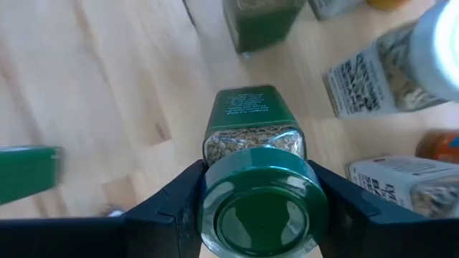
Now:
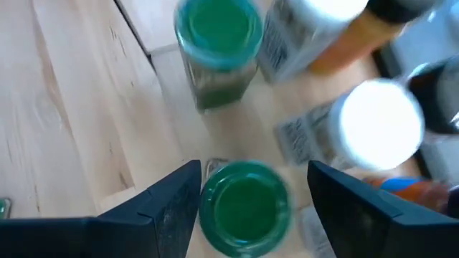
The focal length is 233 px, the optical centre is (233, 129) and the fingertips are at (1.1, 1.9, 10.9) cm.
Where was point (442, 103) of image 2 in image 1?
out of view
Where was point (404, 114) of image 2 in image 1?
out of view
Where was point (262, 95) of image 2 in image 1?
[310, 34]
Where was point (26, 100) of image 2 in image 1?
[66, 55]
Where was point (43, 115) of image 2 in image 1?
[83, 67]
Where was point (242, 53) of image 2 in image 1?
out of view
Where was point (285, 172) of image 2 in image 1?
[334, 124]
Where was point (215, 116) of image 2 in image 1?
[256, 59]
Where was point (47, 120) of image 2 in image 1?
[87, 73]
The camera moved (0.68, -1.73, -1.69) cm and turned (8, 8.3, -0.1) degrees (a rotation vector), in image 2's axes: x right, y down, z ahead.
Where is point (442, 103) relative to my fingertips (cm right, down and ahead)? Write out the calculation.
Same point in image 1: out of view, so can't triangulate
Estimated depth ≈ 11.9 cm
Right of the camera = (x - centre x) × depth / focal length = (442 - 233) × 11.9 / 233 = 10.7 cm
Down from the camera = (y - centre y) × depth / focal length = (103 - 129) × 11.9 / 233 = -1.3 cm
Offset = (right, down, depth) - fingertips = (10.7, -1.3, 11.9) - (1.1, 1.9, 10.9) = (9.6, -3.2, 1.0) cm
If I closed now, would that point be between the fingertips? no
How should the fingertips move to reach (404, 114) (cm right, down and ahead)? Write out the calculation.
Same point in image 1: out of view, so can't triangulate
Estimated depth ≈ 11.7 cm
Right of the camera = (x - centre x) × depth / focal length = (404 - 233) × 11.7 / 233 = 8.6 cm
Down from the camera = (y - centre y) × depth / focal length = (114 - 129) × 11.7 / 233 = -0.8 cm
Offset = (right, down, depth) - fingertips = (8.6, -0.8, 11.7) - (1.1, 1.9, 10.9) = (7.5, -2.7, 0.8) cm
If I closed now, would that point be between the fingertips? no
